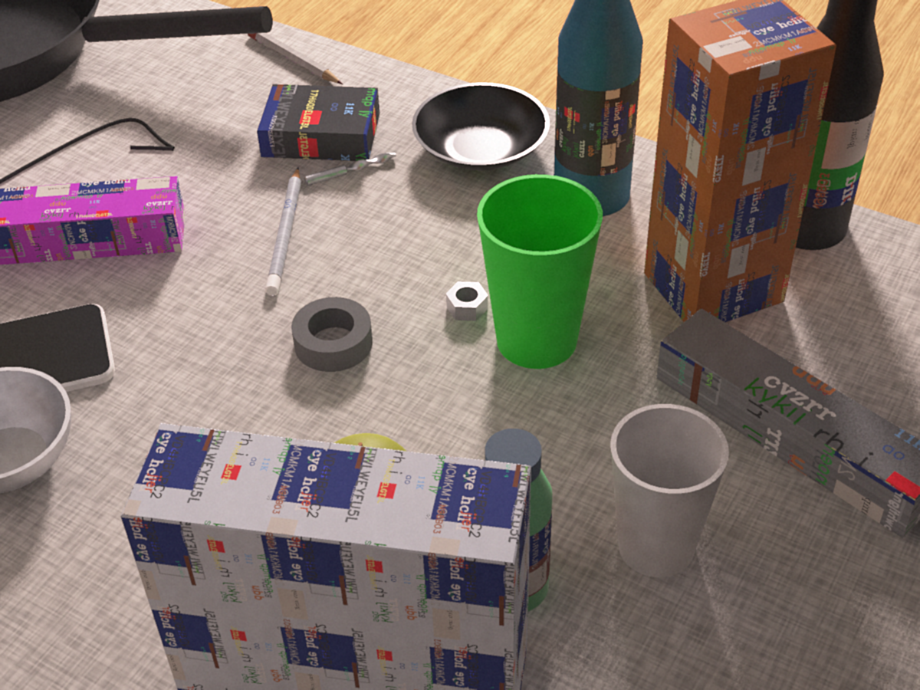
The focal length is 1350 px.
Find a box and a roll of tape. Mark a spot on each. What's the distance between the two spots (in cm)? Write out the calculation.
Box: pixel (319, 123), depth ~ 108.0 cm
Roll of tape: pixel (335, 349), depth ~ 91.1 cm
Gap in the image plane ~ 18.3 cm
Depth gap = 108.0 - 91.1 = 16.9 cm
Total distance = sqrt(gap in the image plane**2 + depth gap**2) = sqrt(18.3**2 + 16.9**2) = 24.9 cm
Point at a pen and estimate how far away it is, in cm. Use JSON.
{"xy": [283, 234], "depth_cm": 101.1}
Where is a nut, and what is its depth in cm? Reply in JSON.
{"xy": [467, 307], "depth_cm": 94.6}
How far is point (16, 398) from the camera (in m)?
0.888
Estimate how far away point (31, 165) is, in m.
1.092
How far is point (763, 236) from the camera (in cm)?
90.1
